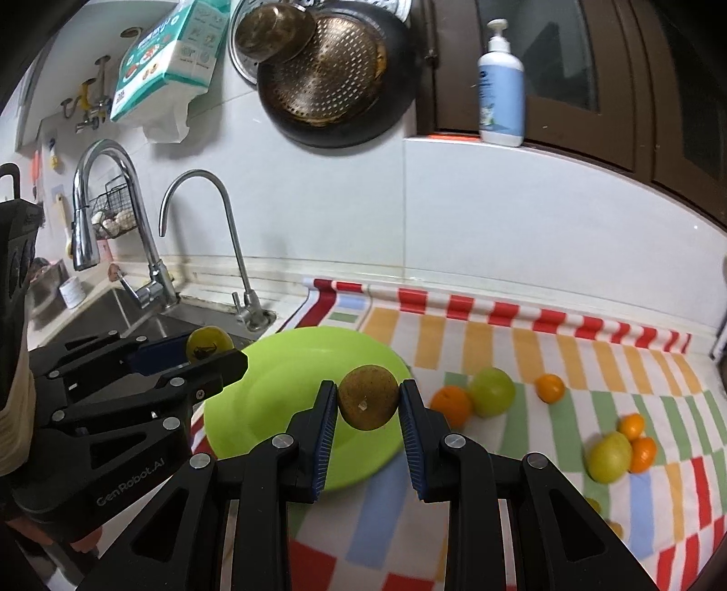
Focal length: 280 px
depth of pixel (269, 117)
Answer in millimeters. 314 millimeters
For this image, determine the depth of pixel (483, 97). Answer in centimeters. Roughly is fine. 25 centimeters
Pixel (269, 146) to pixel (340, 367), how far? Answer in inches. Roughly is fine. 13 inches
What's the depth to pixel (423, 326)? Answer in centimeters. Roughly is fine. 39 centimeters
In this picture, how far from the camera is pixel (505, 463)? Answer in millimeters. 66 millimeters
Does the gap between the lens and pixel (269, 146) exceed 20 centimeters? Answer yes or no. yes
